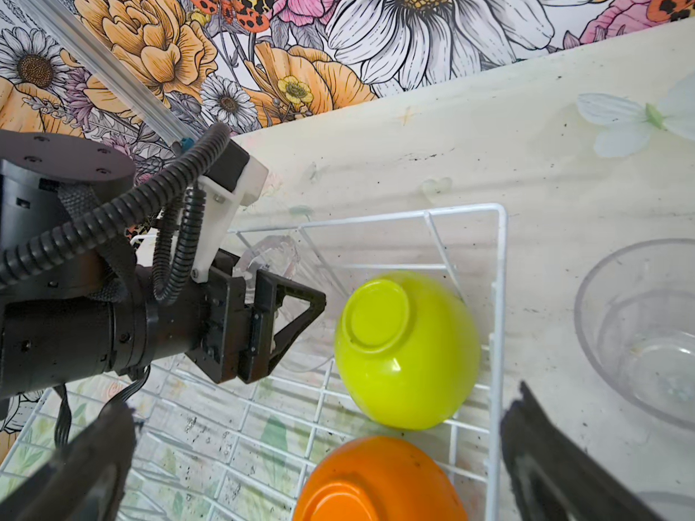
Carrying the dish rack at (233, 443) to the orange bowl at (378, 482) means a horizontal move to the right in the frame.
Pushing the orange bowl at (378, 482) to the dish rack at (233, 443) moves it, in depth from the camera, farther
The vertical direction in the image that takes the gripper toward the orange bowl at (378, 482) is down.
